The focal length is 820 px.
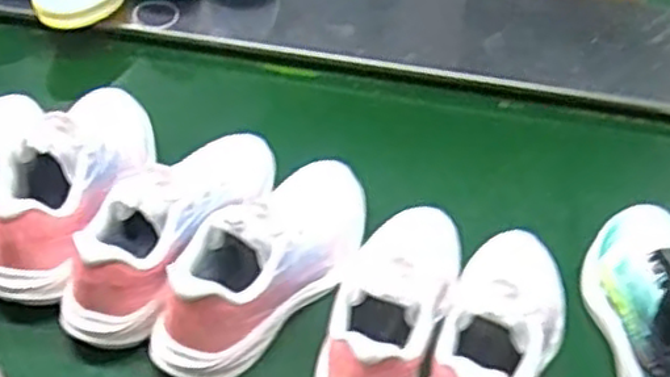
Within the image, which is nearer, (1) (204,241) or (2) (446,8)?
(1) (204,241)

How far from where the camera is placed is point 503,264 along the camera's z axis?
2.422ft

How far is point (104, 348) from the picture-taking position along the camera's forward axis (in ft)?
2.194

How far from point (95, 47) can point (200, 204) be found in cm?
39.6

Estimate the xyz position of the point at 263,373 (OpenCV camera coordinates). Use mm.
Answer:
(-60, 154, 681)

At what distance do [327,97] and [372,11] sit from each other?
13.1 cm

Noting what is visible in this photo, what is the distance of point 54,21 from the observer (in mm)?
949

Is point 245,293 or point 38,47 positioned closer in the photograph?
point 245,293

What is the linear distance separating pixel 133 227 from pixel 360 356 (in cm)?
26.0

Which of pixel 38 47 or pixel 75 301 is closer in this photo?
pixel 75 301

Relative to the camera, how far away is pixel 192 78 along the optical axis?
98.8 cm

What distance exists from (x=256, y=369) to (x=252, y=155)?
0.690ft

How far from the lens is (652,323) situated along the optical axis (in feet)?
2.109

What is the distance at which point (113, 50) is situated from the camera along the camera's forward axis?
0.991m

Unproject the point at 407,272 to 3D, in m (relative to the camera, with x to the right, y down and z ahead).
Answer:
(0.057, 0.065, 0.637)

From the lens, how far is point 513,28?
3.350ft

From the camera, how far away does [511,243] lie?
73.9 cm

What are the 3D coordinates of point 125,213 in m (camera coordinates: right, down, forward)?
(-0.178, 0.021, 0.698)

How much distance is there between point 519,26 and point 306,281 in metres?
0.491

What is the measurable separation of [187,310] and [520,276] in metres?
0.299

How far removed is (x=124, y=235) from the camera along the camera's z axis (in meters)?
0.733
